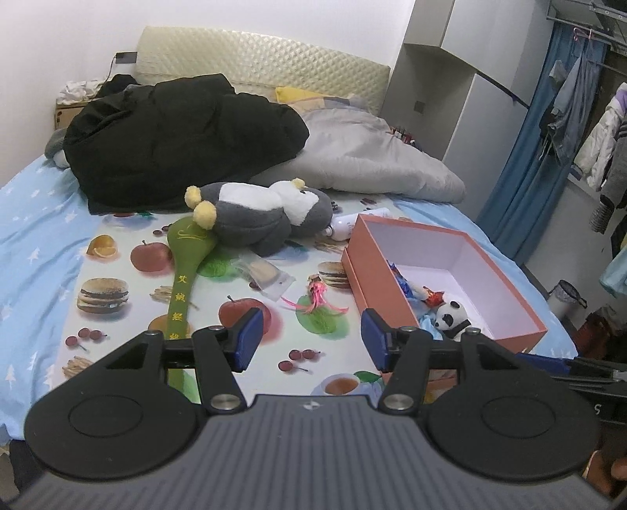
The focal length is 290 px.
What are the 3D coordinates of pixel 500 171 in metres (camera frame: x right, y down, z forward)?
(1.639, -0.661, 2.141)

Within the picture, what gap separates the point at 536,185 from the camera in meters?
1.815

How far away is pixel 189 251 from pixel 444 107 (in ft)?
7.064

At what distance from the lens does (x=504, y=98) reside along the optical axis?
1.695m

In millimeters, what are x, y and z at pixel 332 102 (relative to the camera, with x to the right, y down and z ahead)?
(107, -800, 1489)

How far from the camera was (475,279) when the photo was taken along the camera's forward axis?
0.619 meters

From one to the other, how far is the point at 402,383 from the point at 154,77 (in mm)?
2161

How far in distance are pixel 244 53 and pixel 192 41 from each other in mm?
375

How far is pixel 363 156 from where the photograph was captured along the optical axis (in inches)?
40.48

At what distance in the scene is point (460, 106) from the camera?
5.726 feet

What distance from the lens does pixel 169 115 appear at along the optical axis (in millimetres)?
622

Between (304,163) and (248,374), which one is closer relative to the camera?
(248,374)

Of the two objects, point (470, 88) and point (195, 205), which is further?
point (470, 88)

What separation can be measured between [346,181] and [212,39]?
1.532m

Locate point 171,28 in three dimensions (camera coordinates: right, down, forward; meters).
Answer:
(-0.948, -1.447, 1.373)

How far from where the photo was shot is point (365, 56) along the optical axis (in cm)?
184.4

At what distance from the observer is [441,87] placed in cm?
189.6

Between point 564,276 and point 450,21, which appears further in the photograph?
point 564,276

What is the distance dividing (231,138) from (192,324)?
0.461m

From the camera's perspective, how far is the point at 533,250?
199.7cm

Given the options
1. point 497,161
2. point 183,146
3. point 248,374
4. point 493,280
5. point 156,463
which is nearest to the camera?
point 156,463

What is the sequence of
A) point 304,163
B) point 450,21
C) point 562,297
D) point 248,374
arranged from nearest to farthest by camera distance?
point 248,374 → point 304,163 → point 450,21 → point 562,297

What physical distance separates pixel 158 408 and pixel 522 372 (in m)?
0.093
